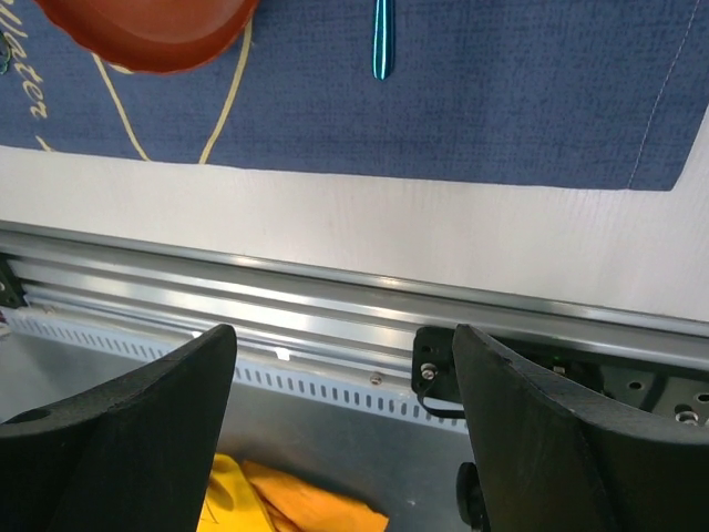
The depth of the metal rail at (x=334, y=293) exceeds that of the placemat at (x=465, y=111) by 4 in.
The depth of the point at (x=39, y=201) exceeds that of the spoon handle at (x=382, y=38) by 6 in.
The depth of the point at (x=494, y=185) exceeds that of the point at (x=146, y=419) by 6 in.
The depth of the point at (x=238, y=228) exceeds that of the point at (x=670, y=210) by 4 in.
